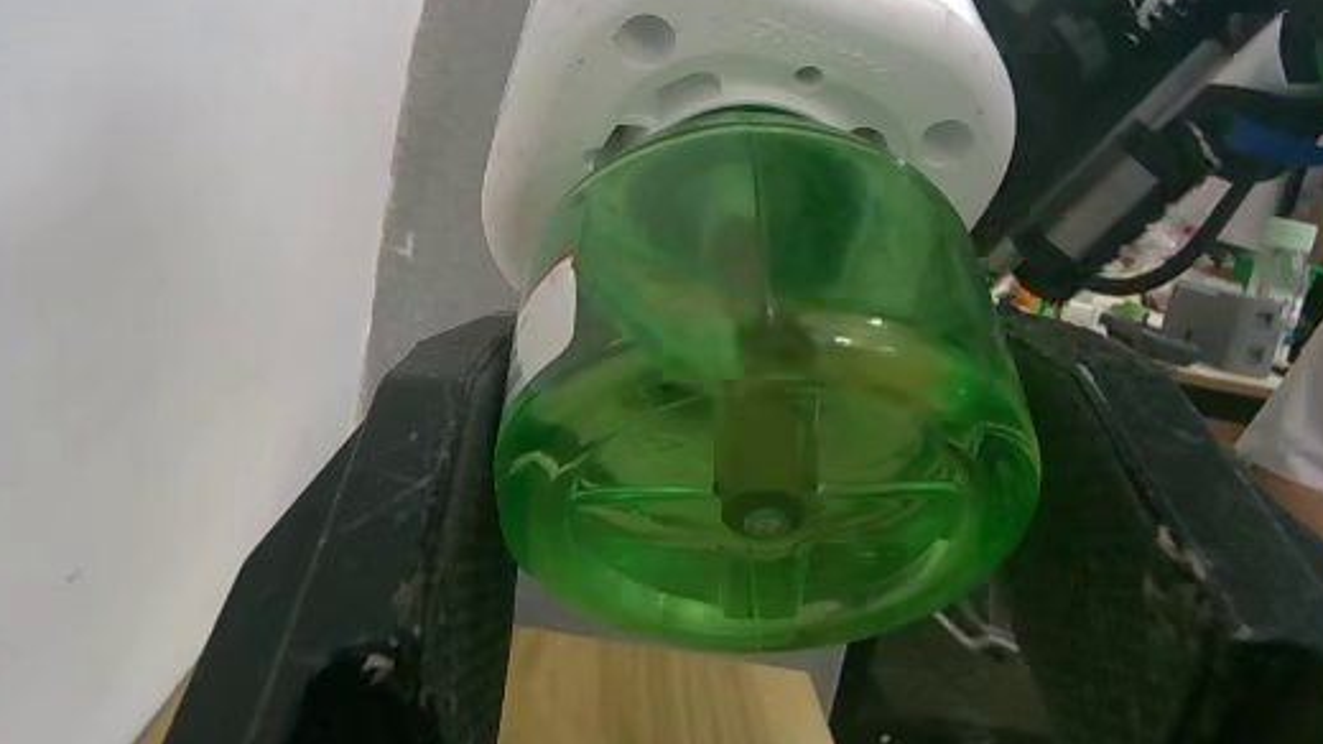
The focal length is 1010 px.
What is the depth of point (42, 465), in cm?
28.2
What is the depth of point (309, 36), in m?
0.43
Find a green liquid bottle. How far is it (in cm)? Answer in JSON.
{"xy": [768, 447], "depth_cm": 7.0}
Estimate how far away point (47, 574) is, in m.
0.29
